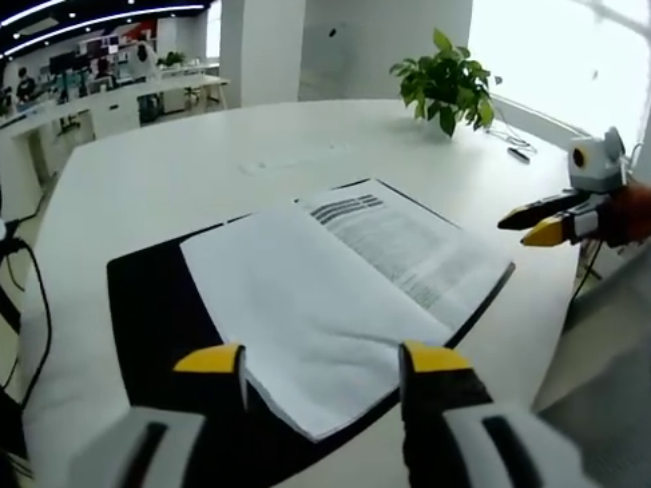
**Please give distance of the blank page at (318, 300) from the potted plant at (451, 84). Measure in cm.**
86 cm

**Compare the potted plant at (451, 84) with the spot at pixel (391, 369): which one is closer to the camera?**
the spot at pixel (391, 369)

**The spot at pixel (102, 175) — depth? Measure in cm.**
49 cm

**Work out how much farther the spot at pixel (288, 48) lies from the camera than the blank page at (318, 300) does. Measure in cm.**
214 cm

**Answer this for the image: the spot at pixel (556, 158) closer to the camera than the spot at pixel (530, 59)?**
yes

**Who is nearer to the camera, the spot at pixel (259, 75) or the spot at pixel (83, 202)?**
the spot at pixel (83, 202)

**Compute the norm of the vector from the spot at pixel (391, 369) to the spot at pixel (83, 202). Measure in cm.**
59 cm

